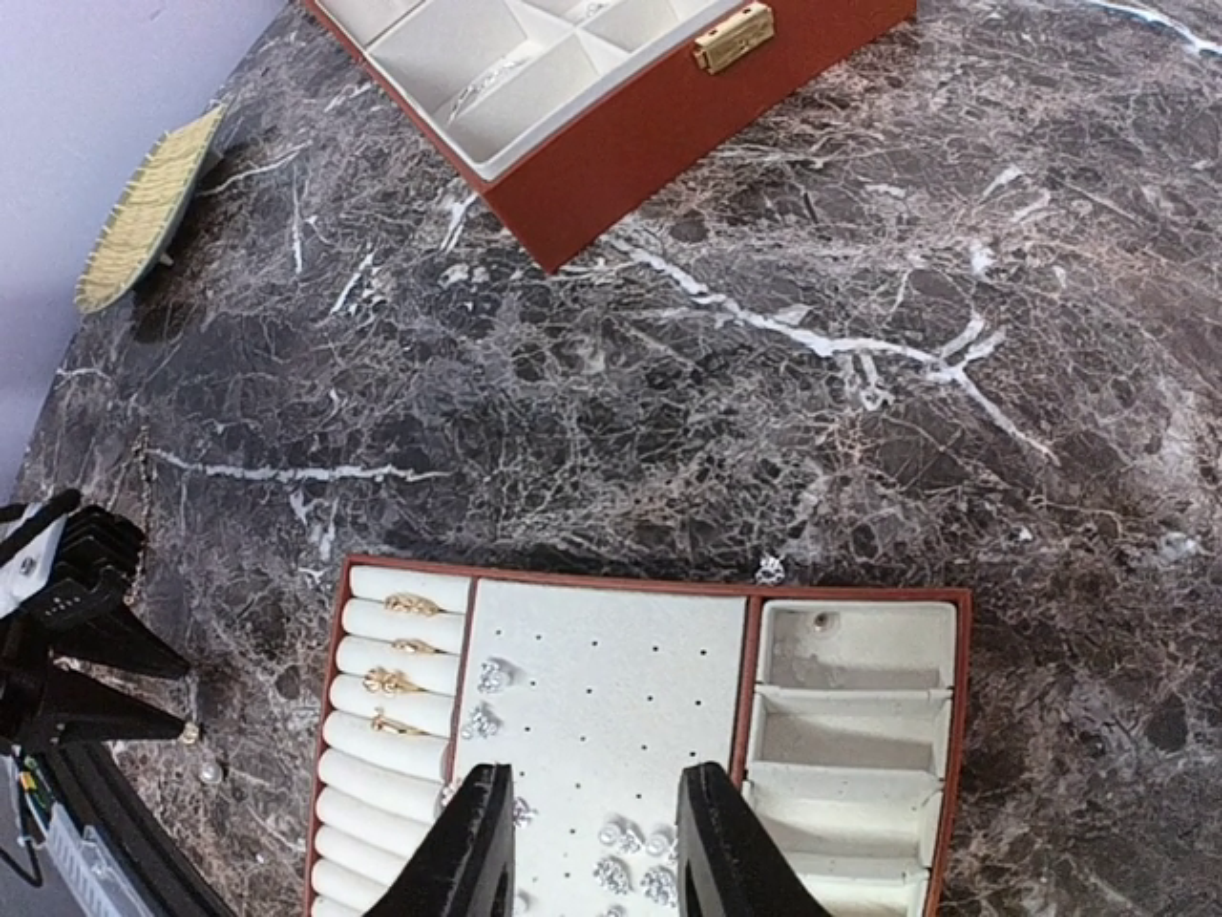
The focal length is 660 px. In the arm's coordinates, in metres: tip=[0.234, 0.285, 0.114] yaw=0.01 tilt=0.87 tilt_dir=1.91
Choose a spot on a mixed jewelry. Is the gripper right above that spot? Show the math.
Mixed jewelry: pixel (621, 835)
Where the gripper would land: (705, 749)
Error right in the picture ≈ -0.023 m
Error up in the picture ≈ -0.025 m
Picture right, in the arm's axes = (cos(yaw), sin(yaw)) = (cos(0.01), sin(0.01)) = (1.000, 0.010)
Picture up, in the arm's axes = (-sin(yaw), cos(yaw)) = (-0.010, 1.000)
Move = error right · picture right + error up · picture up = -0.023 · (1.000, 0.010) + (-0.025) · (-0.010, 1.000) = (-0.023, -0.025) m
New position = tip + move = (0.234, 0.285) + (-0.023, -0.025) = (0.211, 0.260) m
Distance to move = √((-0.023)² + (-0.025)²) = 0.034 m
Lined up (within 0.02 m)? 0.034 ≥ 0.02, so no
